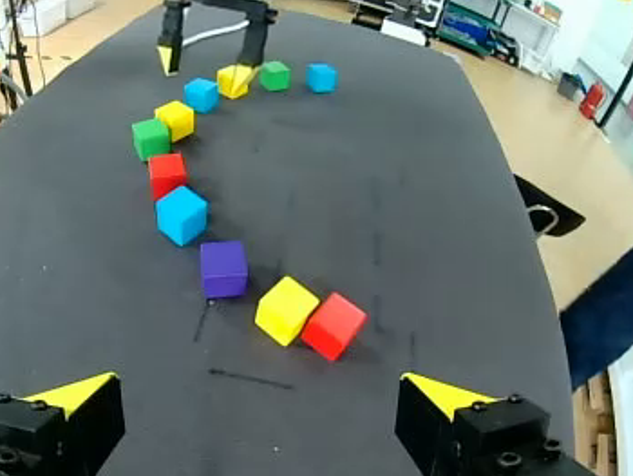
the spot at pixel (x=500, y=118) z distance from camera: 248.8cm.
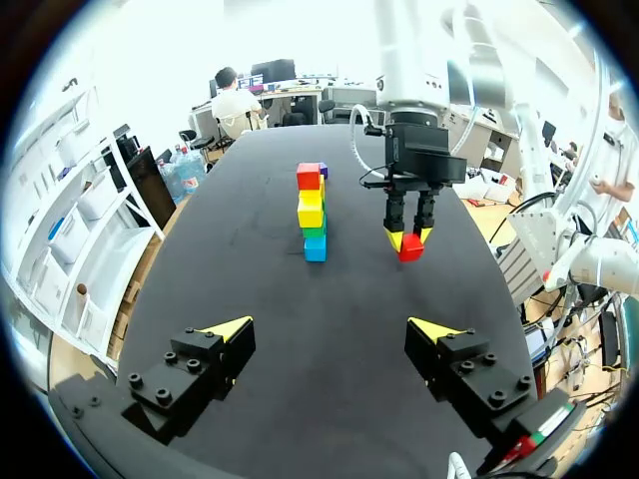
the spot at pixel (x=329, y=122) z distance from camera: 219.3cm.
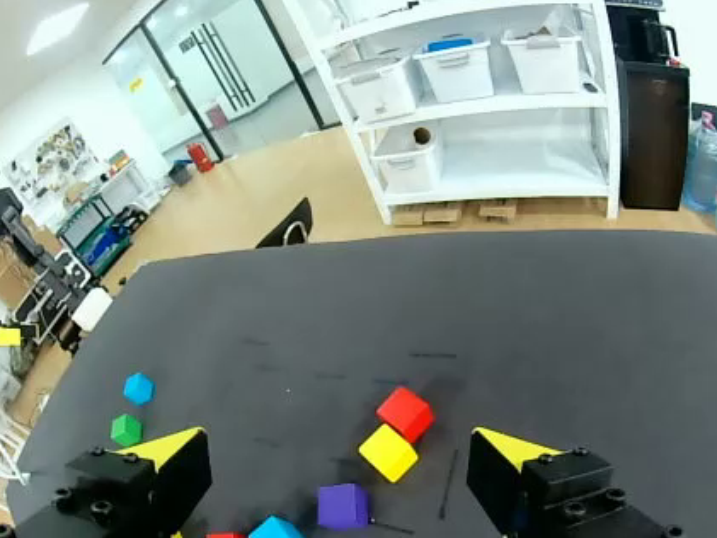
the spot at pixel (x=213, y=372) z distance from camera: 41.3cm.
